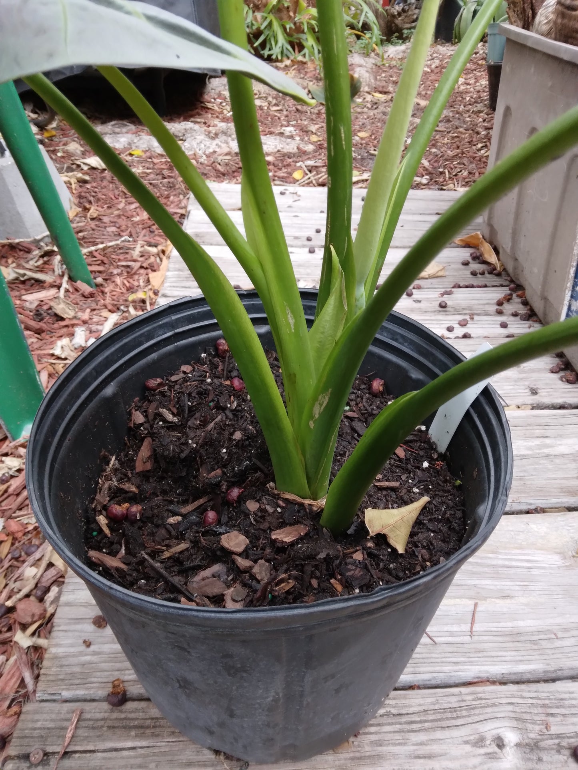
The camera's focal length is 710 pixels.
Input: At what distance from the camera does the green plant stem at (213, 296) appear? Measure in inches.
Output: 15.3 in.
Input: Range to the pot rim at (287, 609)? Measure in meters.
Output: 0.345 m.
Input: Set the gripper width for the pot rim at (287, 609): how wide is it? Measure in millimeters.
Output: 230 mm.
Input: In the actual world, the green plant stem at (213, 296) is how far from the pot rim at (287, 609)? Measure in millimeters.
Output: 167 mm.
